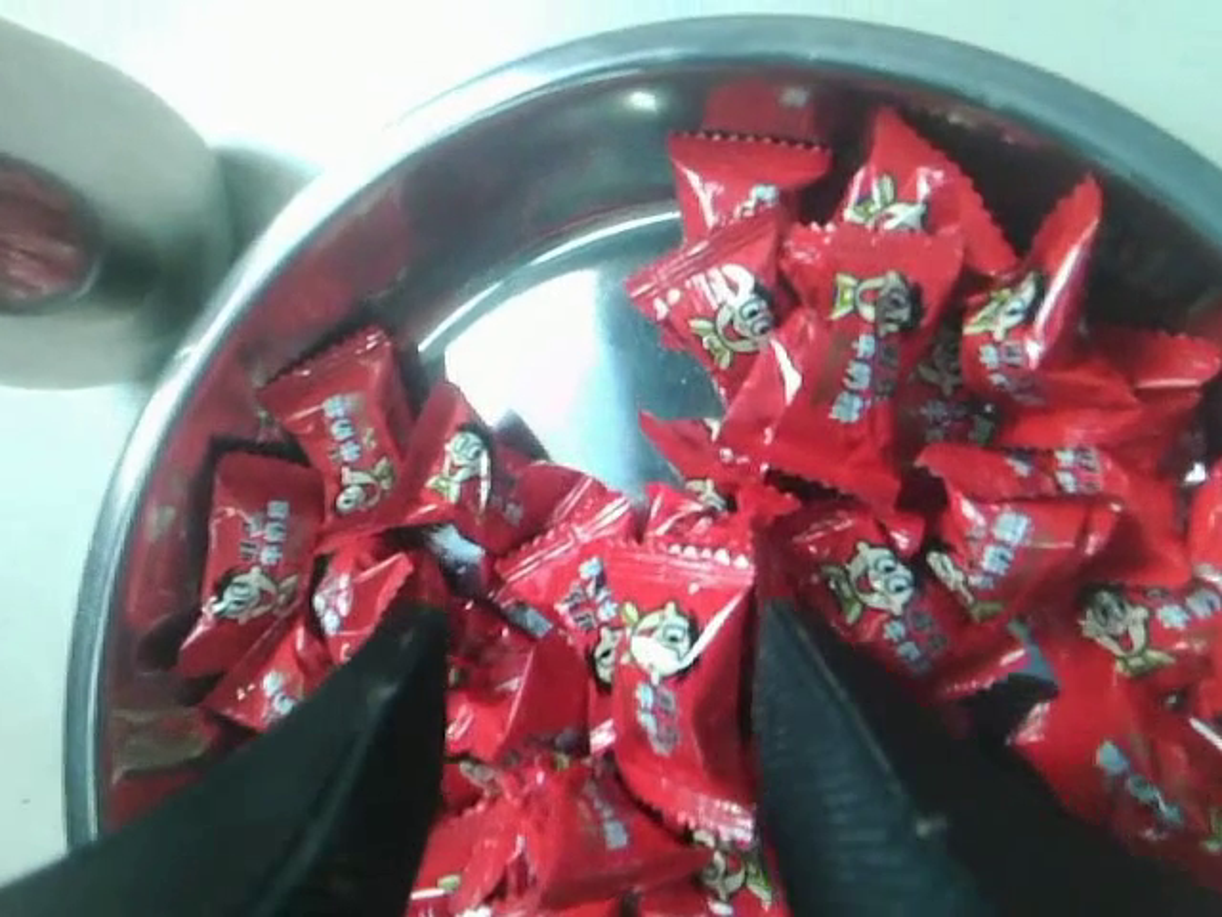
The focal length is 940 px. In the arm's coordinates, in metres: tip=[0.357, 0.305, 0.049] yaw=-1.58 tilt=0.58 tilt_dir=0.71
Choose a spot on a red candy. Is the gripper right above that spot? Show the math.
Red candy: at (264, 516)
Where the gripper would land: (679, 633)
Offset right in the picture ≈ -0.092 m
Offset up in the picture ≈ 0.015 m
Picture right, in the arm's axes = (cos(yaw), sin(yaw)) = (cos(-1.58), sin(-1.58)) = (-0.009, -1.000)
Picture up, in the arm's axes = (-sin(yaw), cos(yaw)) = (1.000, -0.009)
Move = offset right × picture right + offset up × picture up = -0.092 × (-0.009, -1.000) + 0.015 × (1.000, -0.009) = (0.016, 0.092) m
New position = tip + move = (0.357, 0.305) + (0.016, 0.092) = (0.373, 0.397) m
Distance to move = √(0.016² + 0.092²) = 0.093 m
Lined up (within 0.02 m)? 0.093 ≥ 0.02, so no
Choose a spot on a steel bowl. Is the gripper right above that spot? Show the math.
Steel bowl: at (485, 230)
Where the gripper would land: (679, 633)
Offset right in the picture ≈ -0.048 m
Offset up in the picture ≈ 0.074 m
Picture right, in the arm's axes = (cos(yaw), sin(yaw)) = (cos(-1.58), sin(-1.58)) = (-0.009, -1.000)
Picture up, in the arm's axes = (-sin(yaw), cos(yaw)) = (1.000, -0.009)
Move = offset right × picture right + offset up × picture up = -0.048 × (-0.009, -1.000) + 0.074 × (1.000, -0.009) = (0.074, 0.047) m
New position = tip + move = (0.357, 0.305) + (0.074, 0.047) = (0.431, 0.352) m
Distance to move = √(0.074² + 0.047²) = 0.088 m
Lined up (within 0.02 m)? 0.088 ≥ 0.02, so no
